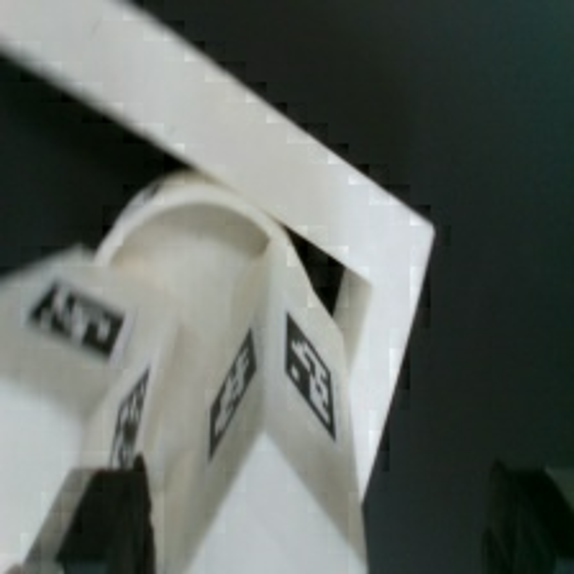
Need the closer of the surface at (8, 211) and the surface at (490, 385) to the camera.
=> The surface at (8, 211)
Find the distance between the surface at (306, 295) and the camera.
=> 145 mm
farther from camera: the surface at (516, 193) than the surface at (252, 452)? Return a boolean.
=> True
